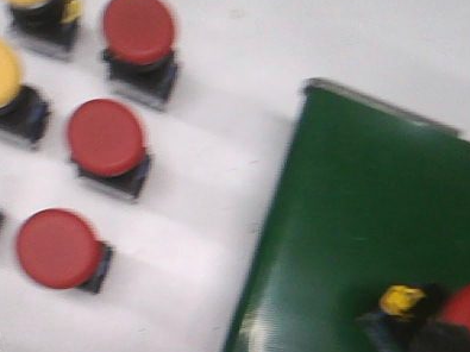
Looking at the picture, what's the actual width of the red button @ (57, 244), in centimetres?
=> My estimate is 3.8 cm.
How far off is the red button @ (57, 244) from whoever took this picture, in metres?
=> 0.266 m.
